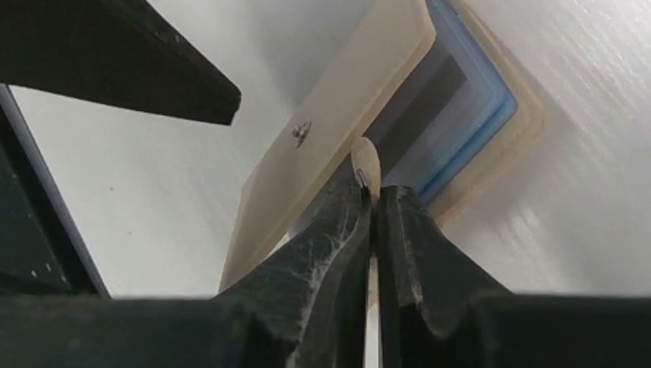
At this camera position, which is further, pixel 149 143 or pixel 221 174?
pixel 149 143

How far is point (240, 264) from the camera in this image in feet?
0.595

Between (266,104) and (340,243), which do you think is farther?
(266,104)

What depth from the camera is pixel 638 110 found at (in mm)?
171

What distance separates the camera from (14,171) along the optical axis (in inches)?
14.14

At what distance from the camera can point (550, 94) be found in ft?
0.608

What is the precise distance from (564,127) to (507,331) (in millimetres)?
165

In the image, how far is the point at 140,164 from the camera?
0.982 ft

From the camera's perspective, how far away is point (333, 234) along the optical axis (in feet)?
0.358

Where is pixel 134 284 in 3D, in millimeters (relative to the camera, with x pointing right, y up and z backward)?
(-91, -48, -313)

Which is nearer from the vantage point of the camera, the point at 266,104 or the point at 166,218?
the point at 266,104

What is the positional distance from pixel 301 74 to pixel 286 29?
0.063 ft

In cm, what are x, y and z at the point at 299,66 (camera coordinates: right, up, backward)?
(-1.0, 4.6, -24.0)

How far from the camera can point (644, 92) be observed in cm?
17.0

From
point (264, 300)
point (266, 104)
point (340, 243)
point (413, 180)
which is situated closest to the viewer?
point (264, 300)

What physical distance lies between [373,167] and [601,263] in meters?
0.092

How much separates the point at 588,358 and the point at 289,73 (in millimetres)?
220

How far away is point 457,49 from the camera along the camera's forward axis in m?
0.148

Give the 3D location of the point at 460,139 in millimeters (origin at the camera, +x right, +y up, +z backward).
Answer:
(34, 11, -152)

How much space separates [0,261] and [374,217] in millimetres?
313

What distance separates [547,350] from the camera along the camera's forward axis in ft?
0.106

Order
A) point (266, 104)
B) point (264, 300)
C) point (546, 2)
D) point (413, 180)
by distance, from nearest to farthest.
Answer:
point (264, 300) < point (413, 180) < point (546, 2) < point (266, 104)

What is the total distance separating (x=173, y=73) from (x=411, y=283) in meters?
0.111
